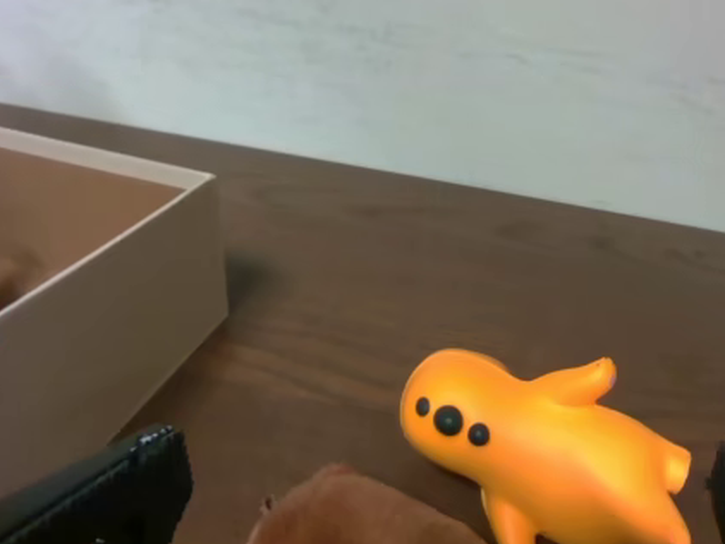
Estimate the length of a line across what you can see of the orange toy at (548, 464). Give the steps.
Physical size ≈ 11.5 cm
Opposite edges: (438, 464), (689, 464)
Size in the image = 689 - 438 = 251 px
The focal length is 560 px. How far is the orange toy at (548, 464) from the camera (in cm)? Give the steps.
Depth = focal length * physical size / size in the image = 560 * 11.5 / 251 = 25.7 cm
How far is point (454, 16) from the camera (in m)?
0.531
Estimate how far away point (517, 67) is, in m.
0.548
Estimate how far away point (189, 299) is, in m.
0.327
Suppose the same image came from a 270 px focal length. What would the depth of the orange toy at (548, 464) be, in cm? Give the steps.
Depth = focal length * physical size / size in the image = 270 * 11.5 / 251 = 12.4 cm
